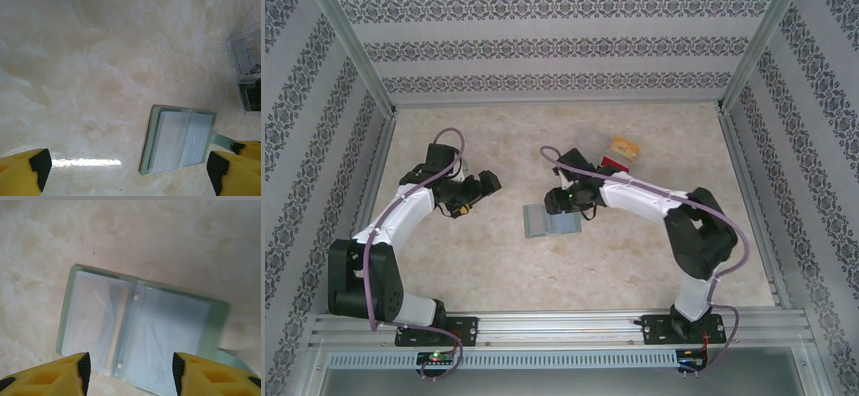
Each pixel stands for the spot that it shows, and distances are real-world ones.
The Euclidean distance from pixel x=212, y=43 to pixel x=16, y=175 measures 30 centimeters.
Of pixel x=16, y=175 and pixel x=212, y=43, the more remote from the camera is pixel x=212, y=43.
The image puts pixel x=223, y=112 at a depth of 33 centimeters.
Between pixel x=254, y=60 and pixel x=44, y=124, the one that comes first in depth is pixel x=44, y=124.
